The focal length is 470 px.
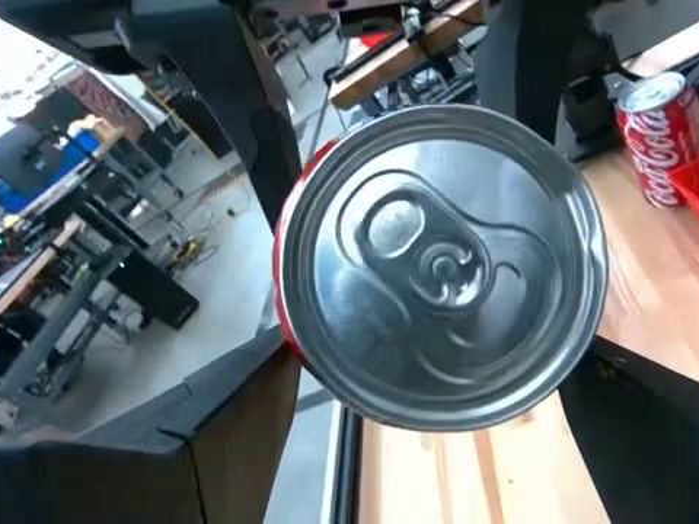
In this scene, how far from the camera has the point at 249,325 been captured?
9.172 ft

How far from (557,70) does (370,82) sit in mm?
1554

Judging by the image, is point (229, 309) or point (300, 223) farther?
point (229, 309)

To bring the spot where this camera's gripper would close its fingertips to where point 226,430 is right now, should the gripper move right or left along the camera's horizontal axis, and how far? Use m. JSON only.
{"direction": "left", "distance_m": 0.036}

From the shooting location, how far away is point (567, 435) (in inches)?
14.53

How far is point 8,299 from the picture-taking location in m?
3.130

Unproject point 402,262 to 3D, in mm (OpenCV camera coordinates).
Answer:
(10, 0, 85)

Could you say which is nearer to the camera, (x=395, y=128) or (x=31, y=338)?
(x=395, y=128)

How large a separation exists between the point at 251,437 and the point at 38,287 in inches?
163.11

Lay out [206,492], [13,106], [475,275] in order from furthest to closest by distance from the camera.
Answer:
[13,106]
[475,275]
[206,492]

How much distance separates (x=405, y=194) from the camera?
8.6 centimetres

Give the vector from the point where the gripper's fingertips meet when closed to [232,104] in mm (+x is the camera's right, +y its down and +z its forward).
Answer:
(-48, -60, 13)

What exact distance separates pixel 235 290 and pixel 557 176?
3.257 metres

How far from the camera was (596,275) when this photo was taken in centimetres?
8.2

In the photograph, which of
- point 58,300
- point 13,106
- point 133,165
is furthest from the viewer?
point 133,165

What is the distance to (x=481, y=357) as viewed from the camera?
0.084 m

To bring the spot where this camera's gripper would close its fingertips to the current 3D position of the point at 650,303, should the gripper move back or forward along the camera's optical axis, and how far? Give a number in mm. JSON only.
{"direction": "forward", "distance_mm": 292}

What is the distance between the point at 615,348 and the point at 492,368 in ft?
0.085

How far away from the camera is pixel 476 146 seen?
0.086m

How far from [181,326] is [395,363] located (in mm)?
3550

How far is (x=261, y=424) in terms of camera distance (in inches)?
3.17

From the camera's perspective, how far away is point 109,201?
4912 millimetres

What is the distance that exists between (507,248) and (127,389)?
139.25 inches

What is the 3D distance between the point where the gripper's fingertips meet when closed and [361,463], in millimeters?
413

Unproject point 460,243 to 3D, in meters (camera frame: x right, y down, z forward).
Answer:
(0.020, -0.003, 0.084)

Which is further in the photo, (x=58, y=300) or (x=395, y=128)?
(x=58, y=300)

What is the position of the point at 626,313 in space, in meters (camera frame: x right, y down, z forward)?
(0.253, 0.047, 0.408)
